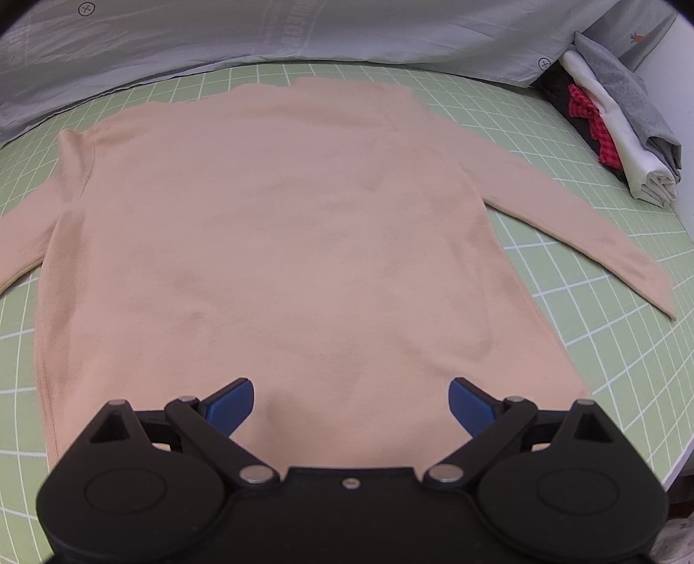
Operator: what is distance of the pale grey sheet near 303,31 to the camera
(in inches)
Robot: Somewhere near 13.7 in.
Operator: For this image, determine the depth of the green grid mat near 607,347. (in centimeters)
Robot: Around 21.7 cm.
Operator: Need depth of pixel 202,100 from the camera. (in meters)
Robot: I'd estimate 0.291 m.
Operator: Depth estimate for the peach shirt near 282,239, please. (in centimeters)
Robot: The peach shirt near 282,239 sits about 21.1 cm away.
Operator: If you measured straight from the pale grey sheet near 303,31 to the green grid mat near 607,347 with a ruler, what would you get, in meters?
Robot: approx 0.546 m
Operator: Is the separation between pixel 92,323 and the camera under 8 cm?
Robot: No
